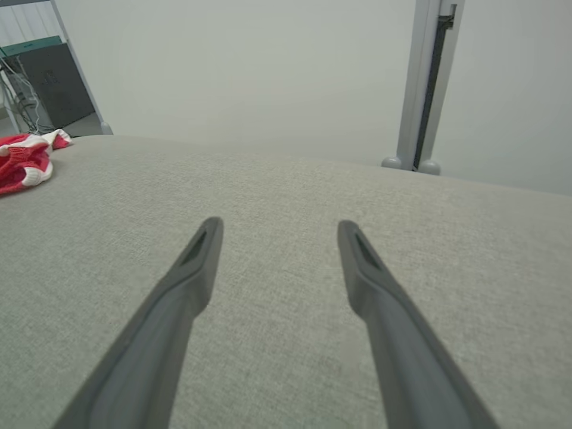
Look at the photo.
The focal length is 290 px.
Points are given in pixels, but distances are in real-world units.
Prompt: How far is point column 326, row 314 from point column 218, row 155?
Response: 29 cm.

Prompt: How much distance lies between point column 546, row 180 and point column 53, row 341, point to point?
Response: 68 cm.

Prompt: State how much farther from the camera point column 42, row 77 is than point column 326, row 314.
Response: 145 cm.

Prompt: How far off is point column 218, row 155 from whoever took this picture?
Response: 39 cm.

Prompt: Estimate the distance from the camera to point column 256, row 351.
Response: 15 cm.

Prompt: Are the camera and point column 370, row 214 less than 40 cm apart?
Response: Yes.

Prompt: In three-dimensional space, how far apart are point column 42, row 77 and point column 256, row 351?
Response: 222 cm.

